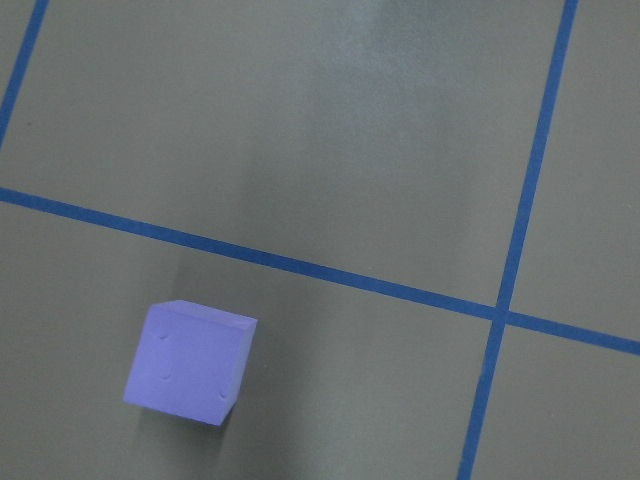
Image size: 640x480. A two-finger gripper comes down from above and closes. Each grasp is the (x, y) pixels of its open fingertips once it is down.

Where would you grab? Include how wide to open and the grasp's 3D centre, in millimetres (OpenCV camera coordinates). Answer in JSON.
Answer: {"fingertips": [[133, 340], [259, 369]], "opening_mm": 80, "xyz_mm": [-77, 72, 286]}

